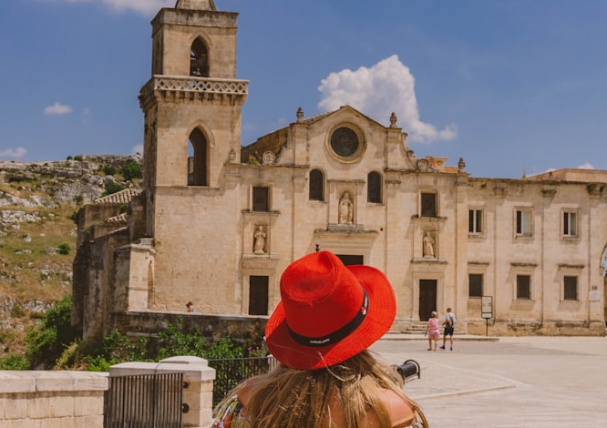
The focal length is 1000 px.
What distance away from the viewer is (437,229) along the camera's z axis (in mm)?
45319

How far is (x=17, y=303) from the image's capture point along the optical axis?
7714 cm

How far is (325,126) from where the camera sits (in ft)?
146

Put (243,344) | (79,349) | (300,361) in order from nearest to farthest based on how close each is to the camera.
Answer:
(300,361) → (243,344) → (79,349)

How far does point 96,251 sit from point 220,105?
8.40m

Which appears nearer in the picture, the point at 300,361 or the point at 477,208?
the point at 300,361

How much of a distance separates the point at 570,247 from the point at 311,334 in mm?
45436

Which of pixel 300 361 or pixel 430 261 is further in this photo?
pixel 430 261

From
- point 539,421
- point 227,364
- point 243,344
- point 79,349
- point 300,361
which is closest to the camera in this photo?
point 300,361

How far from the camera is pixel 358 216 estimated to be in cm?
4457

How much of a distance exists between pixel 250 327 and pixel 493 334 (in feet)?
62.5

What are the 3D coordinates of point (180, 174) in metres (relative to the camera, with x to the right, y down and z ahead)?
(-5.19, -1.68, 42.61)

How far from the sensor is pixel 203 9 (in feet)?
143

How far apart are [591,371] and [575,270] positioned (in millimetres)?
21261

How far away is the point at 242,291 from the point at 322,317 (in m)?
39.9

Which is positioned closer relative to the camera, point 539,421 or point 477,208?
point 539,421

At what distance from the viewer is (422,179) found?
1787 inches

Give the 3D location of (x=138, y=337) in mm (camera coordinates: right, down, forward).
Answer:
(-5590, 4199, 34346)

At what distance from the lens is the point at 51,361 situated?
48.2 meters

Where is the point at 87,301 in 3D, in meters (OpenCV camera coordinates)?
(-9.48, 3.87, 44.53)

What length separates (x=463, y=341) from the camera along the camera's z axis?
129 feet

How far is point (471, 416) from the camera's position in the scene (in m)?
17.1

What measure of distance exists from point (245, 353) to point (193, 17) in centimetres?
1908
